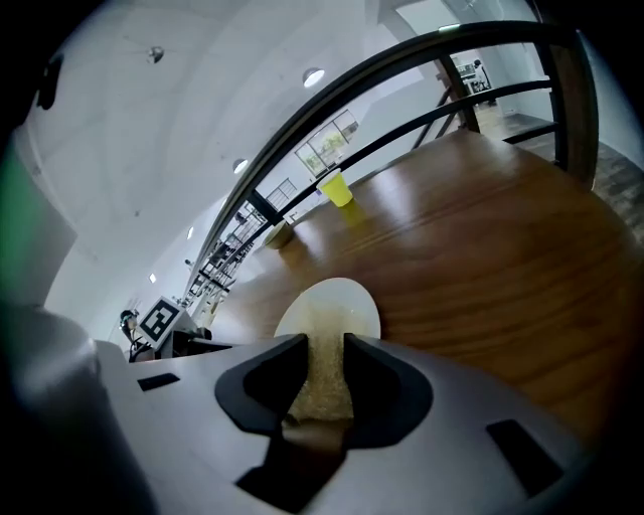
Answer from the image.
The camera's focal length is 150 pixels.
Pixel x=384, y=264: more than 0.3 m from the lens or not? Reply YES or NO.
NO
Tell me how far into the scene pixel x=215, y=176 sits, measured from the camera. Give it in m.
3.467 m
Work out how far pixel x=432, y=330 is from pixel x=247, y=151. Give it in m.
5.492 m
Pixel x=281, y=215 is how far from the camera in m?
0.723 m
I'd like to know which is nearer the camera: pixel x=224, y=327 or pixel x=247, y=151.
pixel x=224, y=327
